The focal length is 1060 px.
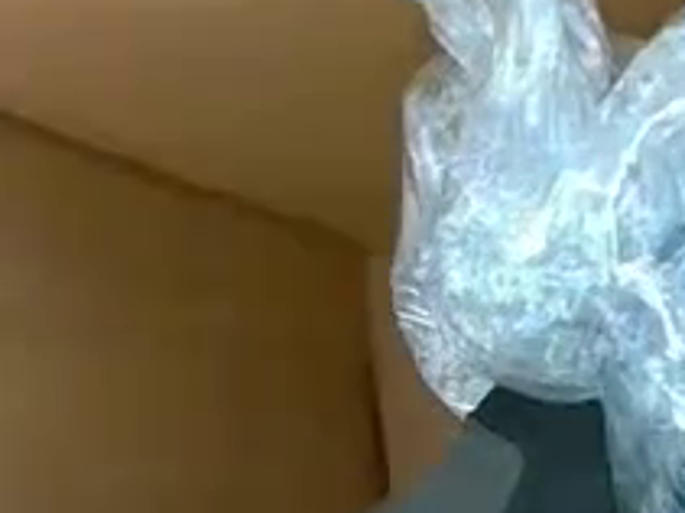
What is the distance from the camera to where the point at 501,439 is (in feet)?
0.24

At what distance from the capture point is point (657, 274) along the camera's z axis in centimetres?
7.7

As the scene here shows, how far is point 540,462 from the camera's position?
6.8 cm

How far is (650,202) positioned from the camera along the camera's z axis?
0.08m
